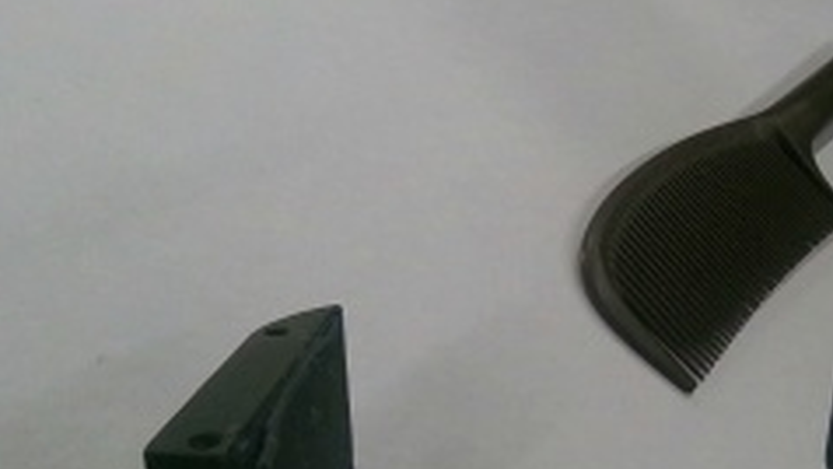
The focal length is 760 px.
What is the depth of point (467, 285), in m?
0.182
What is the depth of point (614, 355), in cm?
18.7
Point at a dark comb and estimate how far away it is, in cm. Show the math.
Location: (722, 211)
Edges: (708, 132), (825, 237)
Apparent span = √((825 - 708)² + (237 - 132)²) = 157 px
Actual span ≈ 5.0 cm
Depth = focal length · actual span / apparent span = 760 · 5.0 / 157 = 24.2 cm
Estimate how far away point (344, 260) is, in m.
0.172
